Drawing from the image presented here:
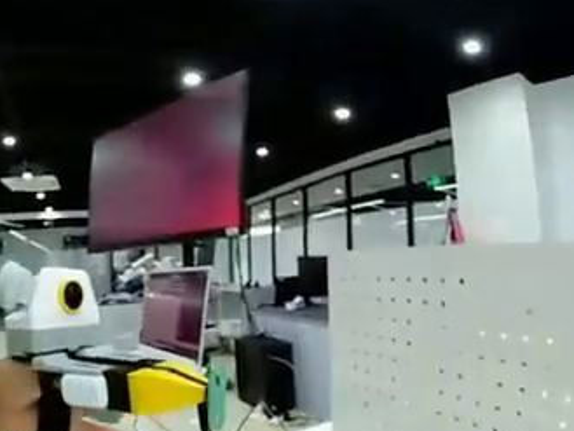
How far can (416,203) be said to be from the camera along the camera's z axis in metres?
3.975

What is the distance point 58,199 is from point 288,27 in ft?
15.419

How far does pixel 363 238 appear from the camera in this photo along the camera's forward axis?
4.654 m

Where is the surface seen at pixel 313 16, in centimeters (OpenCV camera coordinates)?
(15.6, -154.3, 253.4)

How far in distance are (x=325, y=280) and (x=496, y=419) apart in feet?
9.113

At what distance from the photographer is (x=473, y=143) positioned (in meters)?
2.599

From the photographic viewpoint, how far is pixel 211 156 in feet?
2.495

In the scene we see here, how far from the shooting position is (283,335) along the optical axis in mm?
2711

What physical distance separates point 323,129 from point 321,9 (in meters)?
2.146

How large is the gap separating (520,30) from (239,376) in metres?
3.650

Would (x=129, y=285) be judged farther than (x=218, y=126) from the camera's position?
Yes

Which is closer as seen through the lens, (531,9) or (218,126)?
(218,126)

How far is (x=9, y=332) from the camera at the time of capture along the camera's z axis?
0.696 feet

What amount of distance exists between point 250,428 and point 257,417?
17.2 centimetres

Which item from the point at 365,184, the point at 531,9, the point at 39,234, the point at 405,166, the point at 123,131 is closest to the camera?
the point at 123,131

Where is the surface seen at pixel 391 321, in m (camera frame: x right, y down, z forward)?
(0.130, 0.131, 0.433)

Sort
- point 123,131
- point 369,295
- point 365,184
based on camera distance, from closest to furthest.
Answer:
point 369,295, point 123,131, point 365,184

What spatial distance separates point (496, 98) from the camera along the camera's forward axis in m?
2.432

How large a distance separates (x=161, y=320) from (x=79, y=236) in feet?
17.804

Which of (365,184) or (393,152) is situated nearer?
(393,152)

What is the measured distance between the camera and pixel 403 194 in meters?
4.141

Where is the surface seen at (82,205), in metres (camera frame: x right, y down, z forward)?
(-3.368, -0.318, 5.453)

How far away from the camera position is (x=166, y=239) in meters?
0.814
